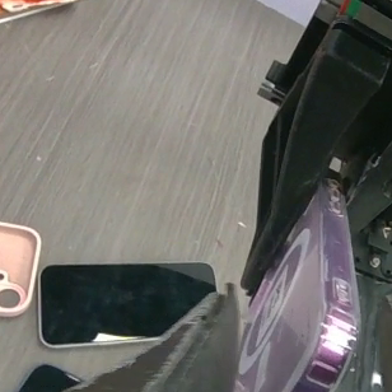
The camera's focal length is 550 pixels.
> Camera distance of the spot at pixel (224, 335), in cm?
10.7
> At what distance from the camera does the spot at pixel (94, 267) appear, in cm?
48.8
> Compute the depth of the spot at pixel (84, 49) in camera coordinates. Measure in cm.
62.3
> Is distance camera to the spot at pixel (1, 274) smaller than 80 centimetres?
yes
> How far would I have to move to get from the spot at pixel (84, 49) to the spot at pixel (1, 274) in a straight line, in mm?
267
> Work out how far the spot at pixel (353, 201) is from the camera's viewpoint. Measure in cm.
21.2
